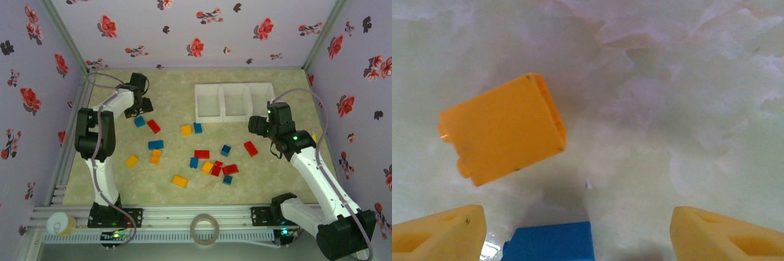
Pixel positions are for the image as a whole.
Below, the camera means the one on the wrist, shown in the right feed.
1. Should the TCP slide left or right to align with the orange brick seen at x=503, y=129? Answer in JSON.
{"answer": "left"}
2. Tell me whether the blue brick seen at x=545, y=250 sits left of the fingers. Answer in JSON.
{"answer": true}
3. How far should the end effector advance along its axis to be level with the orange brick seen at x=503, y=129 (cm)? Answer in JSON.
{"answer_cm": 2}
